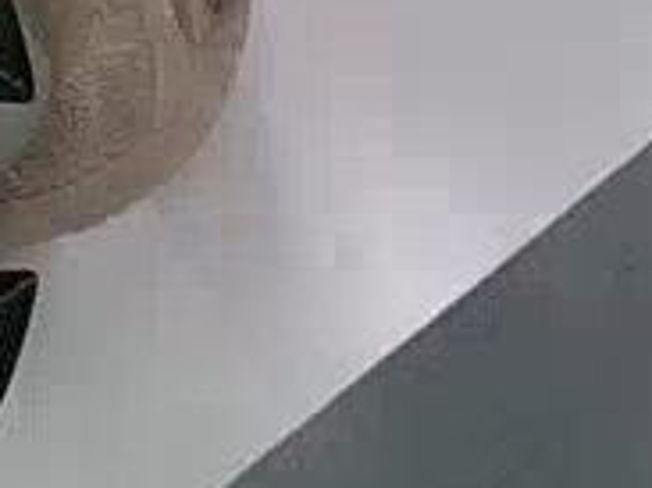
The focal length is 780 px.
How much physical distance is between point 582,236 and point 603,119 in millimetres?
1279

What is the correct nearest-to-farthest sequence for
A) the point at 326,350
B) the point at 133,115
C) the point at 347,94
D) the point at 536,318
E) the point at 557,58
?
the point at 133,115, the point at 326,350, the point at 347,94, the point at 557,58, the point at 536,318

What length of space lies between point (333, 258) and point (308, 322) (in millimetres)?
27

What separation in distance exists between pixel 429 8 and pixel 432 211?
4.02 inches

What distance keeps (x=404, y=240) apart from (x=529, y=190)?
7.7 cm

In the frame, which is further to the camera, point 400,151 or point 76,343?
point 400,151

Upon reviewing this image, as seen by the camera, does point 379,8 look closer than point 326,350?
No

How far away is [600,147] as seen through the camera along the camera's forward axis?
0.387 m

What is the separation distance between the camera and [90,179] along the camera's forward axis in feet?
0.724

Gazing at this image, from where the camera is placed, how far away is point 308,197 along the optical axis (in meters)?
0.297

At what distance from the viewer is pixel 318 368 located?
28.0 centimetres

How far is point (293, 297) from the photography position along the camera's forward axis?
28.3 centimetres

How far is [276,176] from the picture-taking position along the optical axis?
0.292m

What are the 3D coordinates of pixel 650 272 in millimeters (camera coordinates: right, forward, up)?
(676, 1642, -57)

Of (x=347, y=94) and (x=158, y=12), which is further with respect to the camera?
(x=347, y=94)

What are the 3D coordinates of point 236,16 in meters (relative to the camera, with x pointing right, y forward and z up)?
(-0.033, 0.278, 0.084)

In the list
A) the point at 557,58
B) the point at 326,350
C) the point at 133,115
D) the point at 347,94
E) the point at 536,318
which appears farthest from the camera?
the point at 536,318

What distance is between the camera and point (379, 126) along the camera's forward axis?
32.3 cm

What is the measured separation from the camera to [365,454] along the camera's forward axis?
1.270 metres

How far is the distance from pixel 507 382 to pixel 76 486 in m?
1.252

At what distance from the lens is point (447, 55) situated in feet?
1.163

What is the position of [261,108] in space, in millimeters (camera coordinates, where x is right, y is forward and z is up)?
(-25, 297, 53)

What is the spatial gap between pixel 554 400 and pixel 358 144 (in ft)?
4.107
